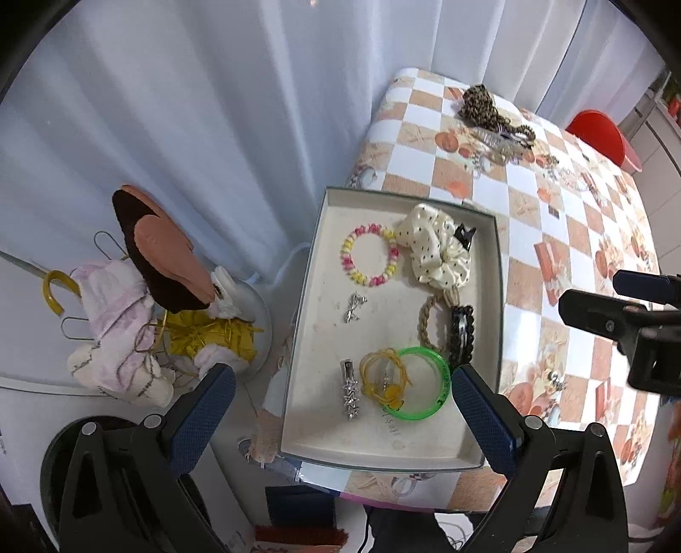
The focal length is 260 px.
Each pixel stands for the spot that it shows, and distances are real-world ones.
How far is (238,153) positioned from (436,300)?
1.453 feet

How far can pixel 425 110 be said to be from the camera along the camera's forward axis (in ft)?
1.241

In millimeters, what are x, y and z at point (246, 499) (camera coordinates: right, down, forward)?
(-359, 778, 699)

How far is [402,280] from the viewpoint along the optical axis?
0.937 feet

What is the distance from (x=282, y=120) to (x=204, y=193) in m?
0.197

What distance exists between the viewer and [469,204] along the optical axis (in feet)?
1.049

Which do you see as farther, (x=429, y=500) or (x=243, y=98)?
(x=243, y=98)

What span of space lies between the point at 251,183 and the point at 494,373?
56.5 centimetres

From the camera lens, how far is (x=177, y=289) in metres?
0.385

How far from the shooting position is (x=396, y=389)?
0.762 feet

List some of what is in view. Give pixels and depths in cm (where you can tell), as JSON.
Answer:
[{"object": "cream dotted scrunchie", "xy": [434, 245], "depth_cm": 24.2}, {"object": "braided tan hair tie", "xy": [427, 318]}, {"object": "green bangle", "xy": [422, 383]}, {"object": "plush toy", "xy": [141, 306], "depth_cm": 38.6}, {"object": "silver star hair clip", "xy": [350, 393], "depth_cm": 25.6}, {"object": "shallow box tray", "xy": [313, 263], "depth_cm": 28.1}]

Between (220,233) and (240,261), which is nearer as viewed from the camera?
(220,233)

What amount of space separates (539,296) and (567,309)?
9.21 inches

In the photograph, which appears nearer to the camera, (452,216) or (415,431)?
(415,431)

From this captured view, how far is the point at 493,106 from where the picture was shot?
338 millimetres

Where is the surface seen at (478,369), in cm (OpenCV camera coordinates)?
(15.1, 8.8, 25.6)

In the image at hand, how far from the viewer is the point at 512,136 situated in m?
0.365

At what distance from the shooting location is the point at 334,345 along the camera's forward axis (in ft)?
0.885
